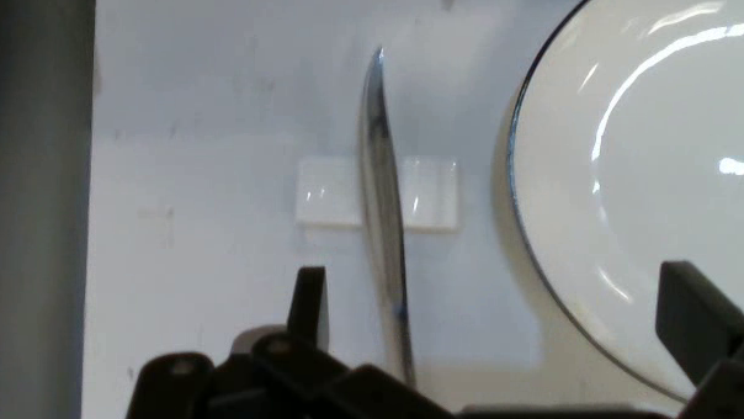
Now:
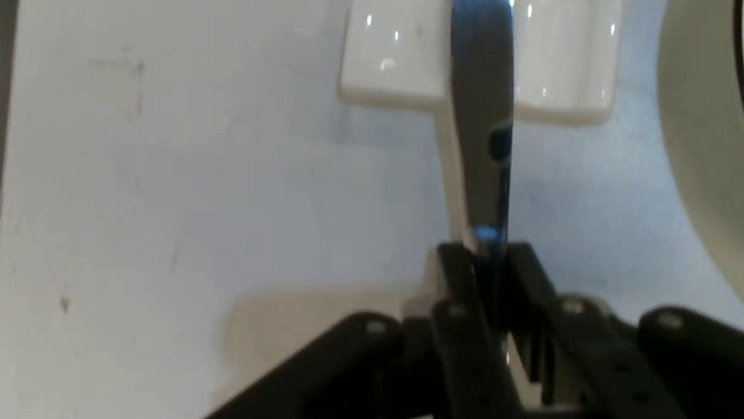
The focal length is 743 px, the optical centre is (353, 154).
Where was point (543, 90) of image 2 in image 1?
[419, 216]
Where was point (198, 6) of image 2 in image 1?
[207, 171]
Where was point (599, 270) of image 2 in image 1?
[465, 326]
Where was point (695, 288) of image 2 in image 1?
[523, 333]
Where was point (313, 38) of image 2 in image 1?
[280, 188]
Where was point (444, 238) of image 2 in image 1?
[369, 312]
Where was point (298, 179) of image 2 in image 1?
[276, 279]
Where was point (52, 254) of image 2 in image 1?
[121, 340]
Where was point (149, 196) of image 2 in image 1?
[182, 297]
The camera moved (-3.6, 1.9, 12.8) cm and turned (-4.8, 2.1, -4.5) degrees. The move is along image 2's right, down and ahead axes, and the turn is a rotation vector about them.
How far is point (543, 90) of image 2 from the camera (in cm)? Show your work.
In image 1: (419, 216)
Lens distortion: small
With the camera's turn undone = (419, 216) rotated by (4.8, -2.1, 4.5) degrees = (389, 157)
Disparity in x = 389 - 543 = -154 px
Pixels from centre = 389 - 353 = 36 px
Depth = (focal length × move right - pixels from centre × move ahead) / disparity = (743 × (-3.6) - 36 × 12.8) / (-154) = (-2674.8 - 460.8) / (-154) = -3135.6 / (-154) = 20.4 cm
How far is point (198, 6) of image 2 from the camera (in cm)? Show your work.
In image 1: (207, 171)
Lens distortion: small
With the camera's turn undone = (207, 171) rotated by (4.8, -2.1, 4.5) degrees = (180, 96)
Disparity in y = 96 - 6 = 90 px
Pixels from centre = 96 - 154 = -58 px
Depth = (focal length × move down - pixels from centre × move ahead) / disparity = (743 × 1.9 - (-58) × 12.8) / 90 = (1411.7 - (-742.4)) / 90 = 2154.1 / 90 = 23.9 cm
